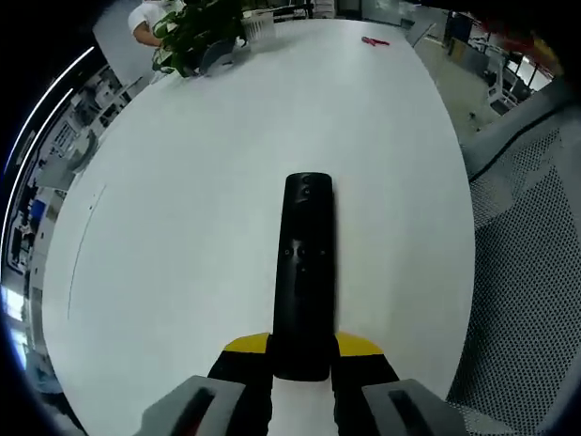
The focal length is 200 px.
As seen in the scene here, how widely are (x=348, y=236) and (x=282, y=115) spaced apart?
0.17m

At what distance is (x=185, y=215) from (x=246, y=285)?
0.332ft

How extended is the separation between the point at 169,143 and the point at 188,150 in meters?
0.07

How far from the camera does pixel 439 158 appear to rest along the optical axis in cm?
16.7

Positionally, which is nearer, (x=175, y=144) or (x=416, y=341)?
(x=416, y=341)

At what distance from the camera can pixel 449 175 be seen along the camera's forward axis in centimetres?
15.6

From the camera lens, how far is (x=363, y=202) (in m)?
0.16

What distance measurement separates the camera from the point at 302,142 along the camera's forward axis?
200mm

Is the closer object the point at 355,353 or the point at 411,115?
the point at 355,353

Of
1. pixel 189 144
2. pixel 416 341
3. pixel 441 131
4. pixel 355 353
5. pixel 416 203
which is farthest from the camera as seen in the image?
pixel 189 144

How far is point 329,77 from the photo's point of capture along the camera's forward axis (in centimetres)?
26.5

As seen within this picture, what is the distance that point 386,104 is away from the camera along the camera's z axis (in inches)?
8.48

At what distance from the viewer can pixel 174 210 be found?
19.2 cm

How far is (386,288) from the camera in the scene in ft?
0.41

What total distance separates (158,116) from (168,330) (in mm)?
427

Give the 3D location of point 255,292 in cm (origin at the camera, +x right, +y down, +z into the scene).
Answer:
(-2.7, 5.6, 14.2)

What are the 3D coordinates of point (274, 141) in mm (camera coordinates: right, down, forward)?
(-18, -84, 207)

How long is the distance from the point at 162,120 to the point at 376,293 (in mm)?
452

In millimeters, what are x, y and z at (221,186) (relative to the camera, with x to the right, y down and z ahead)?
(-70, -33, 192)

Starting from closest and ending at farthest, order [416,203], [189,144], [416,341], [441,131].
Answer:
[416,341], [416,203], [441,131], [189,144]

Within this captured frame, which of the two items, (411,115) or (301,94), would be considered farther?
(301,94)

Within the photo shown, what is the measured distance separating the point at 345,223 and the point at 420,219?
6.7 centimetres

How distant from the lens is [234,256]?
15.8 centimetres
